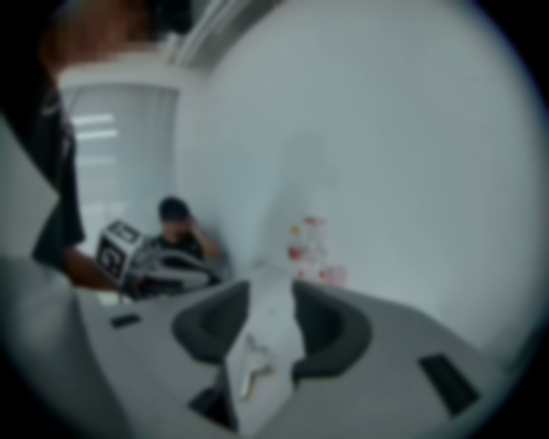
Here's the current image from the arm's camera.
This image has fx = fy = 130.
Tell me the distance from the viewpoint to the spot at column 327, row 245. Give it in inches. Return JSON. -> {"answer_in": 18.3}
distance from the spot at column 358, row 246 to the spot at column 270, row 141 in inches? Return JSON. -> {"answer_in": 21.9}
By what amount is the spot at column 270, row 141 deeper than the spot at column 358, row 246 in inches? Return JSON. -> {"answer_in": 5.4}
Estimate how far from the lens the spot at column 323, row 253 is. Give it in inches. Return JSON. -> {"answer_in": 18.1}
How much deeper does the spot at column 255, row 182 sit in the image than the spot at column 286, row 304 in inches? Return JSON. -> {"answer_in": 8.1}
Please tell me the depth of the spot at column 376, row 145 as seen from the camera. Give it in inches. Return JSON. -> {"answer_in": 11.9}
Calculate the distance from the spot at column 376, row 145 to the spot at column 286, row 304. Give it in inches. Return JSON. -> {"answer_in": 24.3}
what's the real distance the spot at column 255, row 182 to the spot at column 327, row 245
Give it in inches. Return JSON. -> {"answer_in": 17.2}
